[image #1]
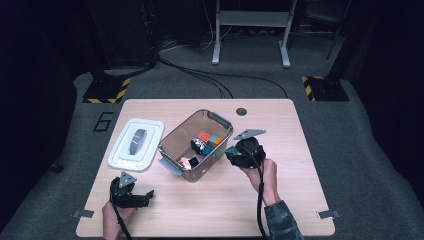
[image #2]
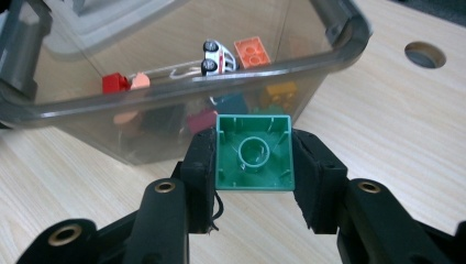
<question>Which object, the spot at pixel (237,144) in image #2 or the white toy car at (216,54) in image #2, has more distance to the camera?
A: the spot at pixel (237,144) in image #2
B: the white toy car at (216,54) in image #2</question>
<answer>B: the white toy car at (216,54) in image #2</answer>
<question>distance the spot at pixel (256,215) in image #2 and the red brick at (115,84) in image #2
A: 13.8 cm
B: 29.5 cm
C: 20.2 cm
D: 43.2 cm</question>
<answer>C: 20.2 cm</answer>
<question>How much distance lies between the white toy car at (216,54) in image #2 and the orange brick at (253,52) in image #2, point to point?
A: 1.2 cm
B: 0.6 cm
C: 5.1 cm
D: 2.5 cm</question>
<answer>C: 5.1 cm</answer>
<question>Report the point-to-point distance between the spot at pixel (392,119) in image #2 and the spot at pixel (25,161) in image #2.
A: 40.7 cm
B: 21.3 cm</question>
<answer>A: 40.7 cm</answer>
